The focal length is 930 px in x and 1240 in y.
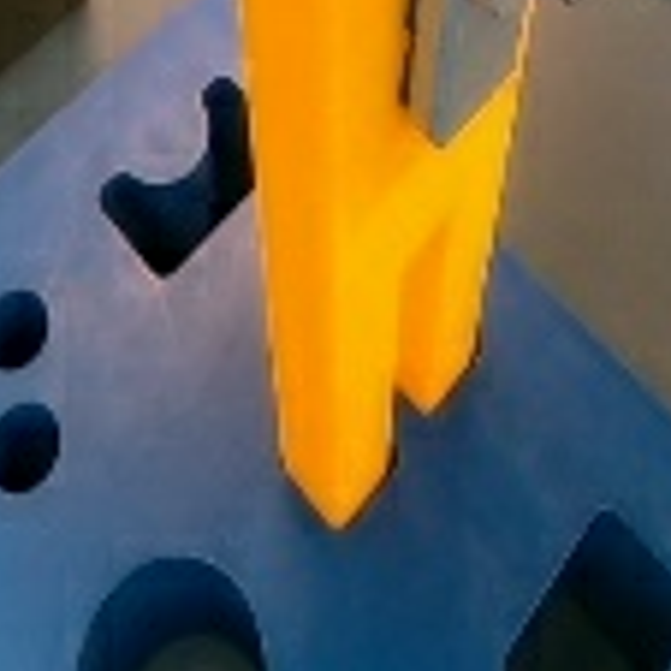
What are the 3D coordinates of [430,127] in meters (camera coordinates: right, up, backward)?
(0.013, 0.022, -0.130)

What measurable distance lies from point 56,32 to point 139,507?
17.9 cm

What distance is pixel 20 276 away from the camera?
252mm

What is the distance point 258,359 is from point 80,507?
52 millimetres

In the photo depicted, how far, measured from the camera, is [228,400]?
0.239 meters

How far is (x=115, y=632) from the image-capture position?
9.18 inches

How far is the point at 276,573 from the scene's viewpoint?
0.733 feet

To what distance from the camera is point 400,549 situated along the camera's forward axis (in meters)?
0.226

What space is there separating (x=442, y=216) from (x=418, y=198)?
1.6cm

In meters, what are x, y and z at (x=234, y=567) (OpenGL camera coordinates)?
(-0.024, -0.040, -0.224)

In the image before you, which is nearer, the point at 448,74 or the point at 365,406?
the point at 448,74

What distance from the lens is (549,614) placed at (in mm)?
269

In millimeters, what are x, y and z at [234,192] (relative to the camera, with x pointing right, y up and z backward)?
(-33, 36, -307)

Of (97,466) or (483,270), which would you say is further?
(97,466)

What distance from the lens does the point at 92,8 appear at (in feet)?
1.159

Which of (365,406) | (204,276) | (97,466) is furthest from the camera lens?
(204,276)

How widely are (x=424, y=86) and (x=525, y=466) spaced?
0.405 feet

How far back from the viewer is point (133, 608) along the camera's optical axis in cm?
23.3

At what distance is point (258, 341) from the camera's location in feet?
0.807

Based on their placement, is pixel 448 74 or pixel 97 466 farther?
pixel 97 466

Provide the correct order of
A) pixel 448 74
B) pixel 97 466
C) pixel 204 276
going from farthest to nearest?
pixel 204 276, pixel 97 466, pixel 448 74

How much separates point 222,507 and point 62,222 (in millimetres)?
79
